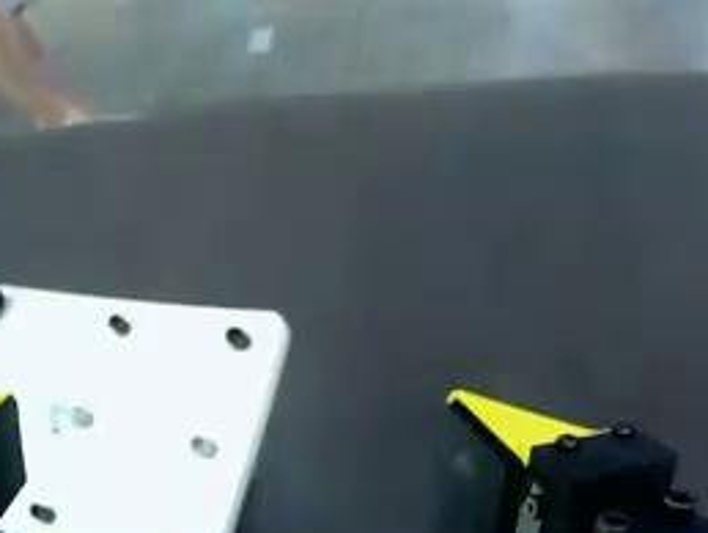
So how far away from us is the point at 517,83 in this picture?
363 mm
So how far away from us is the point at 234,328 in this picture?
300 mm
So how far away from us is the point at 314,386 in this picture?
283 mm
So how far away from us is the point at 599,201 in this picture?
296 mm
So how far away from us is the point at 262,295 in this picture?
322 mm
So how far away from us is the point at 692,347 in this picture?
238 mm
